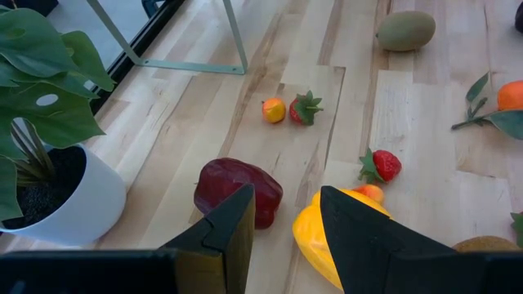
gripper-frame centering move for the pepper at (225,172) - 4.5 centimetres left, 4.8 centimetres down.
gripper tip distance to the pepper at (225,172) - 14.2 centimetres.
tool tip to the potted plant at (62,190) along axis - 12.4 centimetres.
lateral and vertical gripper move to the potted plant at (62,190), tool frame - 20.3 centimetres left, 6.7 centimetres down.
